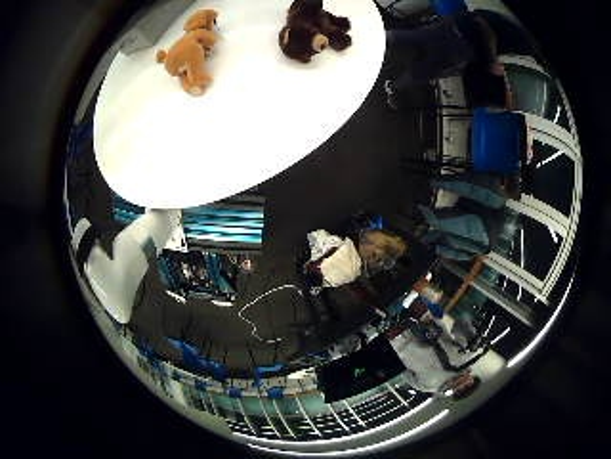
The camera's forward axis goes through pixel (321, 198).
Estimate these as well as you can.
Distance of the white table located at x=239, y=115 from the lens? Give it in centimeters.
Somewhere near 23.8 centimeters.
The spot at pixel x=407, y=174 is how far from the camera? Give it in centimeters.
Close to 153.7 centimeters.
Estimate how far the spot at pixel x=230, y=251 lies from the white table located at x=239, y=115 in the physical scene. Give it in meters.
It comes to 0.364 meters.
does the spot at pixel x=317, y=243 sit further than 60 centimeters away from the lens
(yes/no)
Yes
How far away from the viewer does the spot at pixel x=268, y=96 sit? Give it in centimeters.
24.4 centimeters, roughly.
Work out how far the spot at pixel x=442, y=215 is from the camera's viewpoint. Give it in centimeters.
Estimated at 86.8 centimeters.
